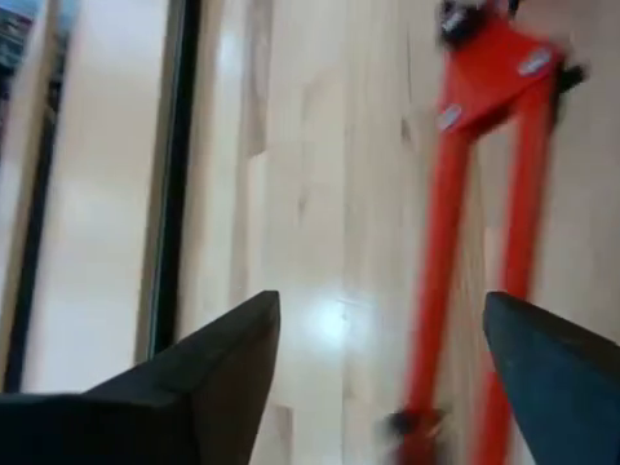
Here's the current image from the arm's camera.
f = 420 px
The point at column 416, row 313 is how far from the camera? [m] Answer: Approx. 0.211 m.
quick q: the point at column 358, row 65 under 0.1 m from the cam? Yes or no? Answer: No.
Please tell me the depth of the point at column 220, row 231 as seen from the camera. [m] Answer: Approx. 0.387 m.
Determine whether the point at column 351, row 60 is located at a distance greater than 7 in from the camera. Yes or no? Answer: Yes.
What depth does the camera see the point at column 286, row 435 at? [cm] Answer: Approx. 27.8 cm.
